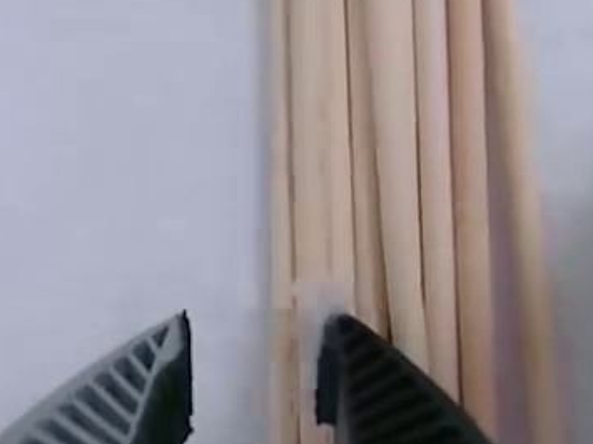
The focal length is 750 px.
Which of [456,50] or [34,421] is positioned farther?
[456,50]

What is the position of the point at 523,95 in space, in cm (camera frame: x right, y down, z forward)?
(4.0, -2.2, 13.6)

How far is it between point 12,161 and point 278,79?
0.052 meters

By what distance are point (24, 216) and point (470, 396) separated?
0.288 ft

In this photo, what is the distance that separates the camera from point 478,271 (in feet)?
0.447

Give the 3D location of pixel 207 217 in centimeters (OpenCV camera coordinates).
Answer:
(-1.6, -0.1, 13.8)

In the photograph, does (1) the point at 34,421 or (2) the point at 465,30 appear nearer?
(1) the point at 34,421

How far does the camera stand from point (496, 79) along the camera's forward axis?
135 mm

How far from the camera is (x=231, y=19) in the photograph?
0.444ft

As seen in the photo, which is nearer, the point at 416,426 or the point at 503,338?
the point at 416,426

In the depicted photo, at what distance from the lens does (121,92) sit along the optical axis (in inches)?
5.36

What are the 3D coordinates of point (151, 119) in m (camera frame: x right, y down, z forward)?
(-0.027, -0.019, 0.137)

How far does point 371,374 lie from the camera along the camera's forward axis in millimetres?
112

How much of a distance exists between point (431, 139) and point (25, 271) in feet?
0.258

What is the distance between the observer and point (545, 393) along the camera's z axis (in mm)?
139

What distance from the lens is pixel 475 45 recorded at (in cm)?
13.4

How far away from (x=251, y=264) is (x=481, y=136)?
47mm

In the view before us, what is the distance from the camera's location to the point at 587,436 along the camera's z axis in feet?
0.465

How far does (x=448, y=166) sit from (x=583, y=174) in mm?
24

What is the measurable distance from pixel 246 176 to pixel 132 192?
2.1 cm

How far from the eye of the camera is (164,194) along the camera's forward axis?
13.8 centimetres
